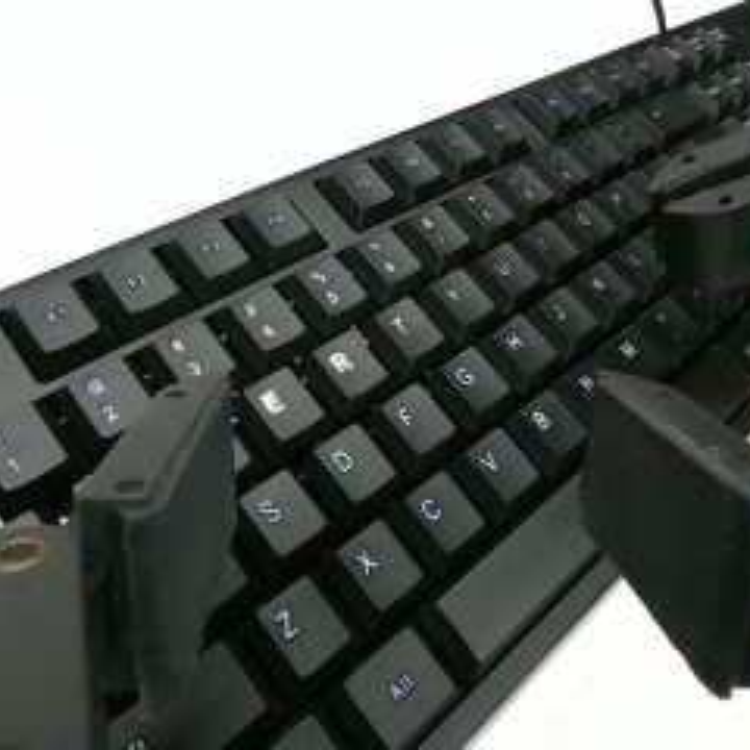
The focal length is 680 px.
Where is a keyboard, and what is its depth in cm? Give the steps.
Pixel: (414, 289)
Endpoints: (282, 179), (491, 711)
Size in the image = sqrt((491 - 282)^2 + (711 - 179)^2) = 572 px
Real size ≈ 13.4 cm
Depth = focal length * real size / size in the image = 680 * 13.4 / 572 = 15.9 cm
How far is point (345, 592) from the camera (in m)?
0.13
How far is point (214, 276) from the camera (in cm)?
15.3
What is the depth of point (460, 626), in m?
0.13
